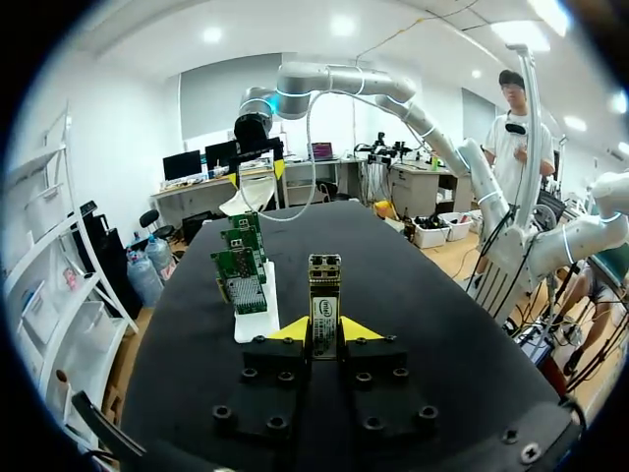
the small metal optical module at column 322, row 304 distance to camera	3.9 in
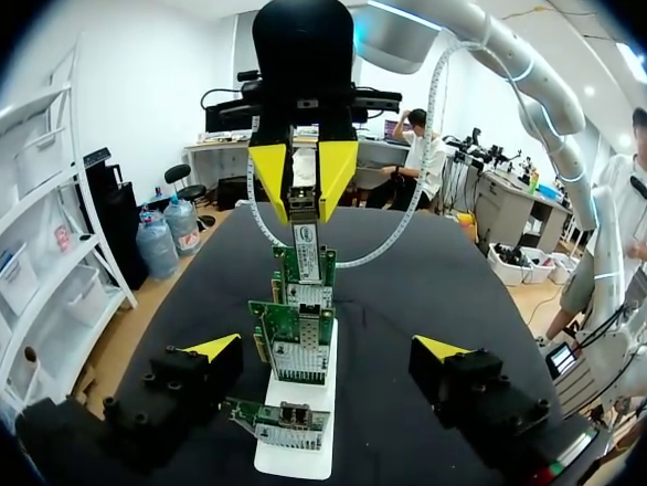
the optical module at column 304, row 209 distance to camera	5.6 in
